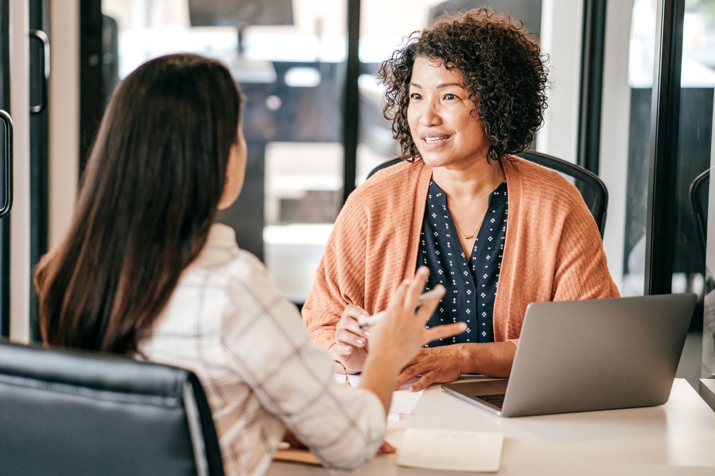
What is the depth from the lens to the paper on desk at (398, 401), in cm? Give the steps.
Edge pixels: (334, 376), (421, 397)
True size across the line of sight ≈ 14.0 cm
Apparent size = √((421 − 334)² + (397 − 376)²) = 89 px
Focal length ≈ 1810 px
Distance = focal length × true size ÷ apparent size = 1810 × 14.0 ÷ 89 = 284.7 cm
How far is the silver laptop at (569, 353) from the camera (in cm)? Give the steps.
Edge pixels: (441, 385), (676, 371)
True size across the line of sight ≈ 35.7 cm
Apparent size = √((676 − 441)² + (385 − 371)²) = 235 px
Distance = focal length × true size ÷ apparent size = 1810 × 35.7 ÷ 235 = 275.0 cm
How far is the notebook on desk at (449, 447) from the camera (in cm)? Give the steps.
Edge pixels: (398, 449), (501, 454)
True size across the line of sight ≈ 14.9 cm
Apparent size = √((501 − 398)² + (454 − 449)²) = 103 px
Distance = focal length × true size ÷ apparent size = 1810 × 14.9 ÷ 103 = 261.8 cm
